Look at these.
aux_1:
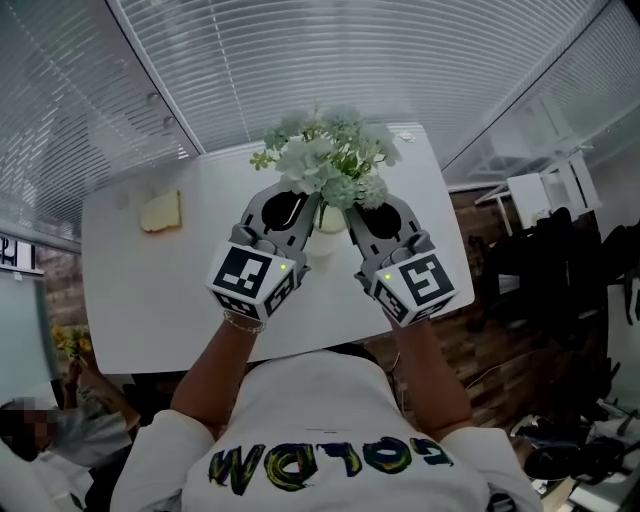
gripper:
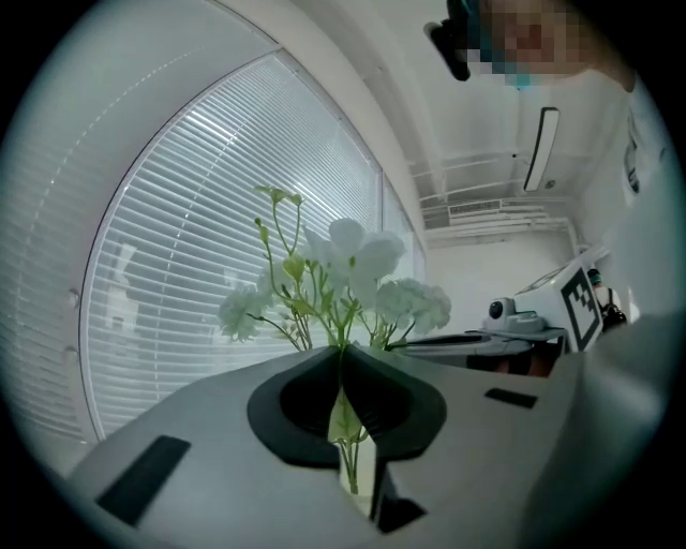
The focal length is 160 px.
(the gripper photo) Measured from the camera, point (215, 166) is 29.0 centimeters away.
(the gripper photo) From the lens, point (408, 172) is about 222.3 centimeters away.
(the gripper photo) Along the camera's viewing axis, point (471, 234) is 253.0 centimeters out.
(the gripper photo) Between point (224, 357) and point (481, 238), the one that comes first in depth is point (224, 357).
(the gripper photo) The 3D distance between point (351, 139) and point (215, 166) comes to 86.4 centimeters.
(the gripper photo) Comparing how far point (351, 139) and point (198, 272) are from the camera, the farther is point (351, 139).
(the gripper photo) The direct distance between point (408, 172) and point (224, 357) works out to 292.0 centimeters.
